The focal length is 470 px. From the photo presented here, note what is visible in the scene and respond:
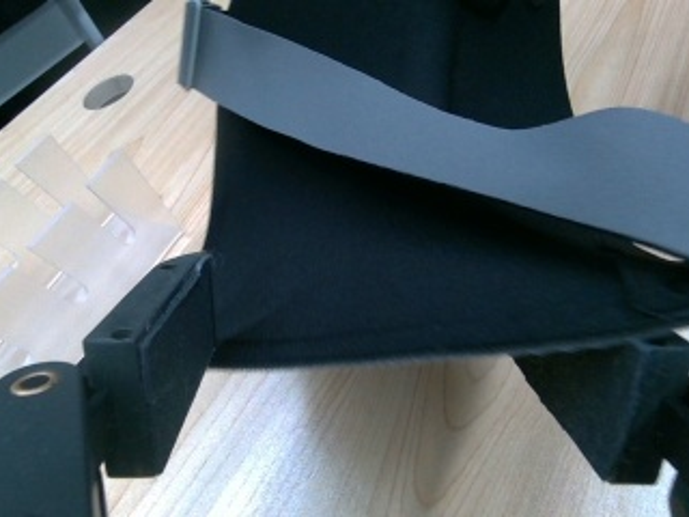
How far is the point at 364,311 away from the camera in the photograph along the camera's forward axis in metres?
0.11

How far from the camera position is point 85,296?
0.23 meters

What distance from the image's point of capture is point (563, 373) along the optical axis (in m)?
0.09

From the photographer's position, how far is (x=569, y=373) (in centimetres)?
8.9

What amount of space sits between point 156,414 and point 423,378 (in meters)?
0.14

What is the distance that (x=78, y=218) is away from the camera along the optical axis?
211mm

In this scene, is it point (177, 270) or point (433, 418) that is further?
point (433, 418)

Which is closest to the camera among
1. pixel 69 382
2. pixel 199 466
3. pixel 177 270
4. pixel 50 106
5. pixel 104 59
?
pixel 69 382

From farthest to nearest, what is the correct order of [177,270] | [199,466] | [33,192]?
[33,192] > [199,466] > [177,270]

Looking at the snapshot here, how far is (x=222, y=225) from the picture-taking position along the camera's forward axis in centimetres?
14.9

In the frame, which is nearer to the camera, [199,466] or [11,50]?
[199,466]

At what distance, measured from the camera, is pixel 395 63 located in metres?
0.15

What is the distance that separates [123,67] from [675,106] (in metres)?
0.43

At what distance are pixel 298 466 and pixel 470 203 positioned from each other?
13.3 centimetres

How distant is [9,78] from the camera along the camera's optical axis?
4.692ft

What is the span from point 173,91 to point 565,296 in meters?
0.38

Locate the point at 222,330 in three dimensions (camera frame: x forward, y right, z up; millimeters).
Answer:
(100, -26, -16)

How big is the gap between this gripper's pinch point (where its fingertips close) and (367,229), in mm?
22

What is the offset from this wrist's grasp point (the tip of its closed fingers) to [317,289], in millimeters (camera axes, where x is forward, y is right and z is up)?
(7, -10, -1)

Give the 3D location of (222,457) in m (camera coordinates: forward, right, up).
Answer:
(0.194, -0.052, -0.084)

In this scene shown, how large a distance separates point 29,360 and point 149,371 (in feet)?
0.61

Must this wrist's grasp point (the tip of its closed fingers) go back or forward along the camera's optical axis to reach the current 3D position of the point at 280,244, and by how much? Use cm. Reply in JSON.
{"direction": "forward", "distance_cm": 2.1}

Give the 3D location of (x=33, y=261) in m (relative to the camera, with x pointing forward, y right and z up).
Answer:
(0.198, -0.138, -0.001)

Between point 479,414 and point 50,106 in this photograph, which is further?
point 50,106

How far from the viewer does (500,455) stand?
17.3 centimetres

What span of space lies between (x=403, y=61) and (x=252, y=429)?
0.510ft

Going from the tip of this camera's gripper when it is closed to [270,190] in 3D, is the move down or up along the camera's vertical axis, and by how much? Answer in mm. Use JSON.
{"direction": "up", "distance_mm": 29}
